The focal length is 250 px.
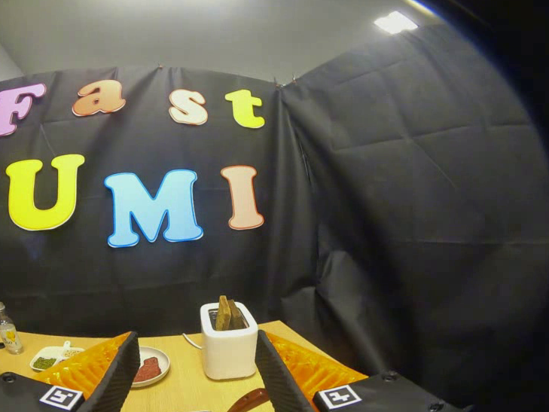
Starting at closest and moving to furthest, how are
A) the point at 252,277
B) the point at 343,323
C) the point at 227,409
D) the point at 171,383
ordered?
the point at 227,409
the point at 171,383
the point at 343,323
the point at 252,277

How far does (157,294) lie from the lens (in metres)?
0.765

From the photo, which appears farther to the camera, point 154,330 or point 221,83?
point 221,83

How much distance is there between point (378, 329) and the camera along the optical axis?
0.743m

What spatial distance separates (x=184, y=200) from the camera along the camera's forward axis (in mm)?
889

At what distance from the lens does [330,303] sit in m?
0.921

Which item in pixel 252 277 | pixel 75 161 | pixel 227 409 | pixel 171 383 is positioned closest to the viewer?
pixel 227 409

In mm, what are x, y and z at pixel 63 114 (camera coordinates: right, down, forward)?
(-834, -505, 661)

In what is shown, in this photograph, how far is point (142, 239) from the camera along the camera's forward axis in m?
0.776

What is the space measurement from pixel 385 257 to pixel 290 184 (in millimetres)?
571

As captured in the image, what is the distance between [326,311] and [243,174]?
0.770m

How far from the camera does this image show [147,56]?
39.81 inches

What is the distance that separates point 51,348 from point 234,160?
1.106 meters

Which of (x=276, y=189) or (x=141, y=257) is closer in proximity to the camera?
(x=141, y=257)

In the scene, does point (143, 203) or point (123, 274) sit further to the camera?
point (143, 203)

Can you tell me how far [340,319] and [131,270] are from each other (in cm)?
85.9

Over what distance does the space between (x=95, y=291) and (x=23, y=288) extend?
31.0 cm

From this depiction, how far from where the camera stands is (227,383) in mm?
406

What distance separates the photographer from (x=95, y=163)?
2.357ft

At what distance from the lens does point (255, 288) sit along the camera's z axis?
3.270 feet

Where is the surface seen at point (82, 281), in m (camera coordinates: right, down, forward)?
(-0.672, 0.300, 0.610)

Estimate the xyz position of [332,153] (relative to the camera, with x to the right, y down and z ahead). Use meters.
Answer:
(0.268, -0.263, 1.025)

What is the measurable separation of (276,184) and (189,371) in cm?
91.9
